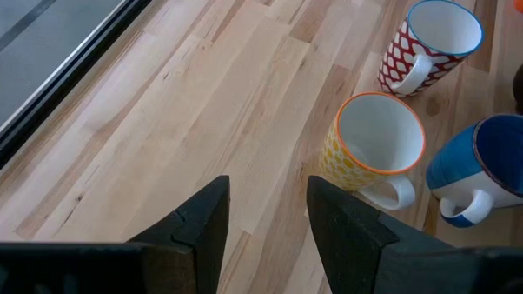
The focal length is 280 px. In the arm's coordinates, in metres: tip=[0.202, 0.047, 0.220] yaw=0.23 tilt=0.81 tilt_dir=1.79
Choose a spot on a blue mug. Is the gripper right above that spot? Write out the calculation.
Blue mug: pixel (475, 168)
Where the gripper would land: (255, 249)
Error right in the picture ≈ 0.209 m
Error up in the picture ≈ 0.062 m
Picture right, in the arm's axes = (cos(yaw), sin(yaw)) = (cos(0.23), sin(0.23)) = (0.974, 0.228)
Picture up, in the arm's axes = (-sin(yaw), cos(yaw)) = (-0.228, 0.974)
Move = error right × picture right + error up × picture up = 0.209 × (0.974, 0.228) + 0.062 × (-0.228, 0.974) = (0.189, 0.108) m
New position = tip + move = (0.202, 0.047) + (0.189, 0.108) = (0.391, 0.155) m
Length of the move = √(0.189² + 0.108²) = 0.218 m
Lined up (within 0.02 m)? 0.218 ≥ 0.02, so no
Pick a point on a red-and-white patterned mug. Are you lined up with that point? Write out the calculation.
Red-and-white patterned mug: pixel (439, 36)
Where the gripper would land: (255, 249)
Error right in the picture ≈ 0.225 m
Error up in the picture ≈ 0.232 m
Picture right, in the arm's axes = (cos(yaw), sin(yaw)) = (cos(0.23), sin(0.23)) = (0.974, 0.228)
Picture up, in the arm's axes = (-sin(yaw), cos(yaw)) = (-0.228, 0.974)
Move = error right × picture right + error up × picture up = 0.225 × (0.974, 0.228) + 0.232 × (-0.228, 0.974) = (0.166, 0.277) m
New position = tip + move = (0.202, 0.047) + (0.166, 0.277) = (0.368, 0.324) m
Length of the move = √(0.166² + 0.277²) = 0.323 m
Lined up (within 0.02 m)? 0.323 ≥ 0.02, so no
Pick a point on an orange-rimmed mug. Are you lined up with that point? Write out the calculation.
Orange-rimmed mug: pixel (373, 149)
Where the gripper would land: (255, 249)
Error right in the picture ≈ 0.143 m
Error up in the picture ≈ 0.109 m
Picture right, in the arm's axes = (cos(yaw), sin(yaw)) = (cos(0.23), sin(0.23)) = (0.974, 0.228)
Picture up, in the arm's axes = (-sin(yaw), cos(yaw)) = (-0.228, 0.974)
Move = error right × picture right + error up × picture up = 0.143 × (0.974, 0.228) + 0.109 × (-0.228, 0.974) = (0.114, 0.139) m
New position = tip + move = (0.202, 0.047) + (0.114, 0.139) = (0.316, 0.186) m
Length of the move = √(0.114² + 0.139²) = 0.180 m
Lined up (within 0.02 m)? 0.180 ≥ 0.02, so no
